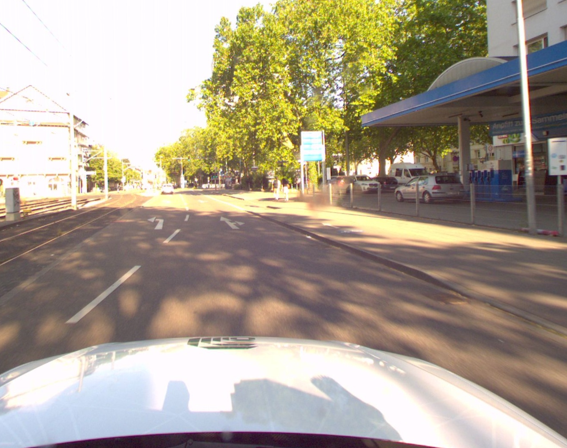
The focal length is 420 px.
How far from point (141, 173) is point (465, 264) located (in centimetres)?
6351

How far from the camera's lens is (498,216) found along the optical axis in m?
13.4

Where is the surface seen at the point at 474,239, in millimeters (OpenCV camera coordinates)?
(3847, 269, 9546)

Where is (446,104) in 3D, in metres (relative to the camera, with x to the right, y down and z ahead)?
(6.88, -5.18, 19.11)

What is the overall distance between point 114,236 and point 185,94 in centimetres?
3229

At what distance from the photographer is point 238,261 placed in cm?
775

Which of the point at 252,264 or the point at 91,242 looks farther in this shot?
the point at 91,242

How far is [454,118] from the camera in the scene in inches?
977

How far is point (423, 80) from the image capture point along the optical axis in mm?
35906

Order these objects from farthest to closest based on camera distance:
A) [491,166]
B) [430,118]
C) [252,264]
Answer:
[430,118]
[491,166]
[252,264]

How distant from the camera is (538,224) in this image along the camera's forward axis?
37.6 feet

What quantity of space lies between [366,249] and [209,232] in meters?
4.83

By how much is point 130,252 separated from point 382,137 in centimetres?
4065

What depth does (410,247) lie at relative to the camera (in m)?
8.85

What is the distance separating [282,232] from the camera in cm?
1230

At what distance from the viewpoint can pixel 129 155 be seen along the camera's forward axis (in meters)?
63.8

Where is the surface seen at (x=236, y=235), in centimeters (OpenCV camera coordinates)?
(-137, 30, 1147)

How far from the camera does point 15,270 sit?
256 inches

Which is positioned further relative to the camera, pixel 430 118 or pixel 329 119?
pixel 329 119

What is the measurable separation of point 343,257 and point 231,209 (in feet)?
42.9

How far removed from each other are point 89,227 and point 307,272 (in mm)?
8853

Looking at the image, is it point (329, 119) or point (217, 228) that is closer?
point (217, 228)

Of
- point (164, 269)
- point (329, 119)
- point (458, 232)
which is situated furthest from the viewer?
point (329, 119)
